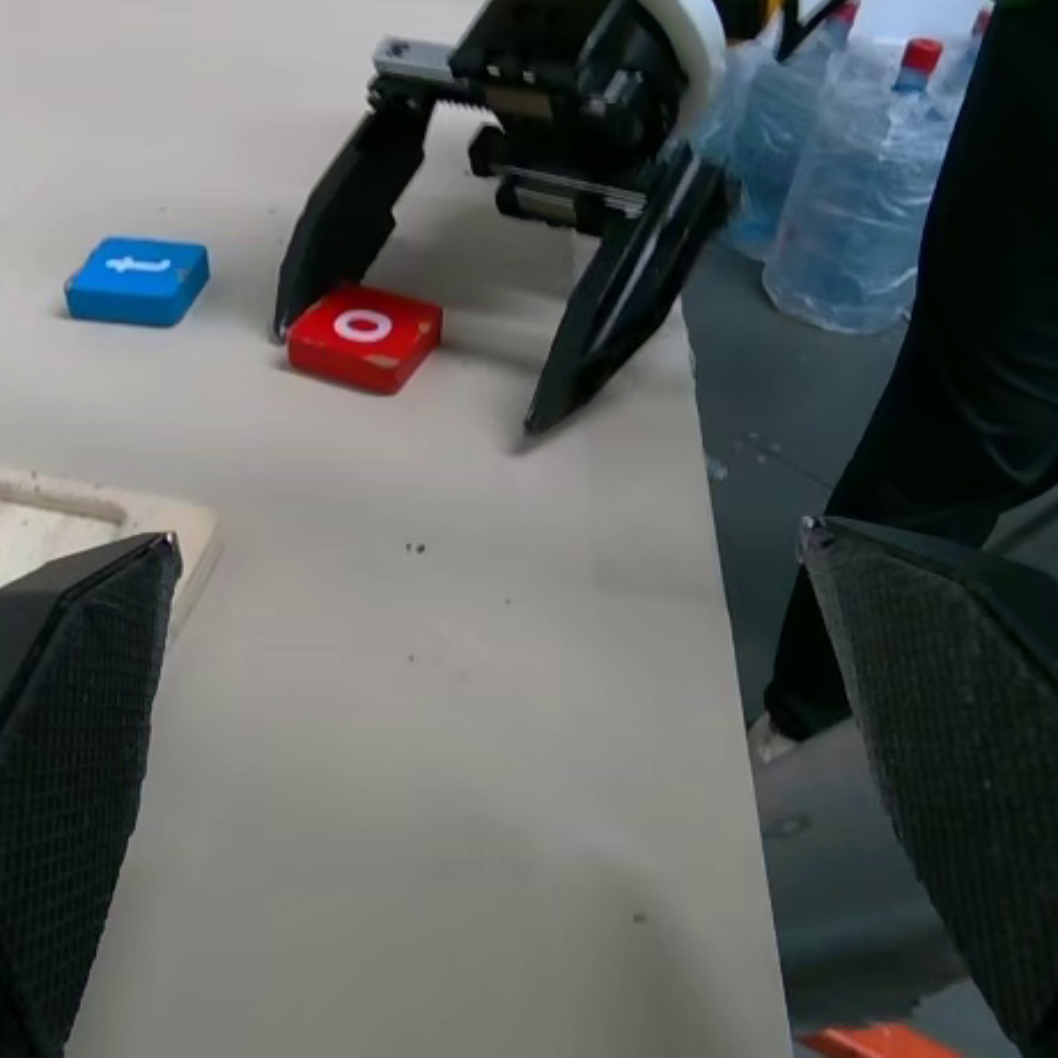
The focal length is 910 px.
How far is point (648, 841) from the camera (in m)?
0.139
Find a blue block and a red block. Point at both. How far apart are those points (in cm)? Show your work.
Blue block: at (129, 278), depth ≈ 24.6 cm
Red block: at (363, 336), depth ≈ 23.0 cm
Offset in the image plane ≈ 6.8 cm
Depth offset = 24.6 - 23.0 = 1.6 cm
Total distance = sqrt(offset in the image plane^2 + depth offset^2) = sqrt(6.8^2 + 1.6^2) = 7.0 cm
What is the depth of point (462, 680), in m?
0.161
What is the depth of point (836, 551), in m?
0.096
